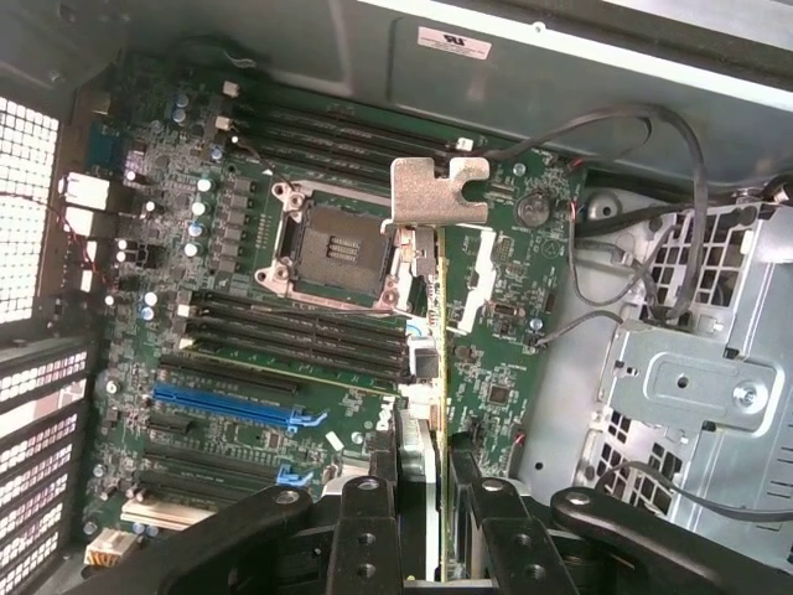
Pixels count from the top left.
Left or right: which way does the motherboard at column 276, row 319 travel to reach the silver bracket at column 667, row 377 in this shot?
right
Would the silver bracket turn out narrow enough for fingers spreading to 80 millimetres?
yes
